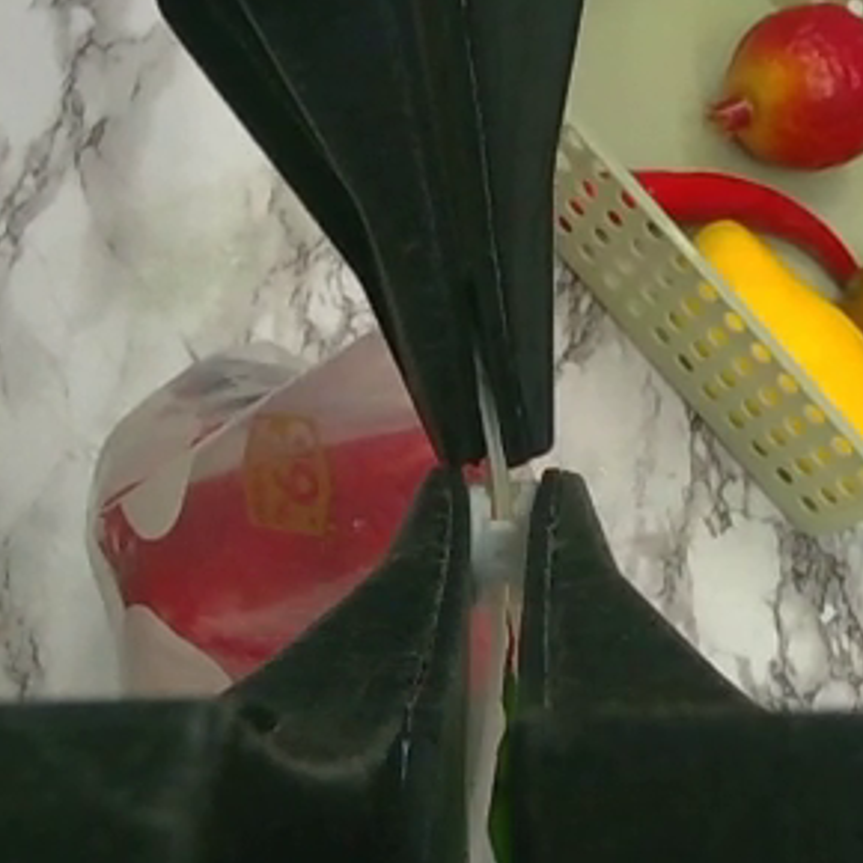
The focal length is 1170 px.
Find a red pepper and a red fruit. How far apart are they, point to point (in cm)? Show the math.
Red pepper: at (697, 197), depth ~ 49.4 cm
Red fruit: at (810, 87), depth ~ 49.2 cm
Offset in the image plane ~ 6.6 cm
Depth offset = 49.4 - 49.2 = 0.2 cm
Total distance = sqrt(offset in the image plane**2 + depth offset**2) = sqrt(6.6**2 + 0.2**2) = 6.6 cm
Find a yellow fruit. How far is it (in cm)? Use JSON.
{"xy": [831, 352], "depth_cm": 45.2}
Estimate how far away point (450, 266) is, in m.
0.13
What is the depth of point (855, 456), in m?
0.42
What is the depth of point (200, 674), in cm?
20.4
